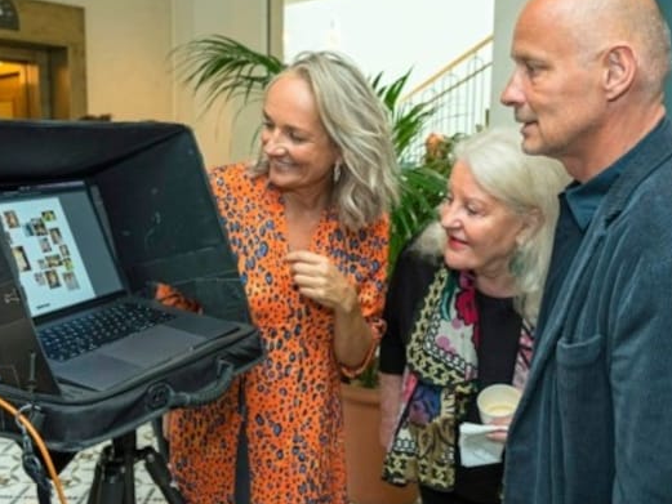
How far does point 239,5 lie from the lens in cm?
467

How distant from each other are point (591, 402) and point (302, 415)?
61 cm

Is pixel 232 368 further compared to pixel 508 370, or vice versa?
pixel 508 370

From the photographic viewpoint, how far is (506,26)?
2.04m

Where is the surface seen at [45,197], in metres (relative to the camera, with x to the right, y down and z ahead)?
(-0.43, -0.08, 1.03)

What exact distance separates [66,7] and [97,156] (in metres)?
3.60

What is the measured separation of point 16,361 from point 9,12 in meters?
3.83

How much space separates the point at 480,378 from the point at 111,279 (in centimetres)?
65

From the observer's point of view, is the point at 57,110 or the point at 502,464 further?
the point at 57,110

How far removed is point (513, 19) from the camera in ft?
6.58

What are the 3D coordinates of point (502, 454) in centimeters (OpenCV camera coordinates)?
(29, 35, 117)

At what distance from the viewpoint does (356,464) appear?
244cm

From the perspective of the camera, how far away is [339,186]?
49.9 inches

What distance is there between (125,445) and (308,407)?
0.35 meters

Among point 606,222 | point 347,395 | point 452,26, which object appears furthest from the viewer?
point 452,26

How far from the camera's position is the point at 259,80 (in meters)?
2.30

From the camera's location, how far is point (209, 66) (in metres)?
2.62

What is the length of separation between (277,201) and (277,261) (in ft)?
0.37

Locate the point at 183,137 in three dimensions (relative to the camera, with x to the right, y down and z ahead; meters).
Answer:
(-0.24, -0.18, 1.10)

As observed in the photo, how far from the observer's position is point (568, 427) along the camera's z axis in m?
0.76

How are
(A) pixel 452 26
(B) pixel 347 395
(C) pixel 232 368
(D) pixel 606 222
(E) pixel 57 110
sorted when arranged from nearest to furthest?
(D) pixel 606 222, (C) pixel 232 368, (B) pixel 347 395, (E) pixel 57 110, (A) pixel 452 26

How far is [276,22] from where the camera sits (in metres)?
4.88
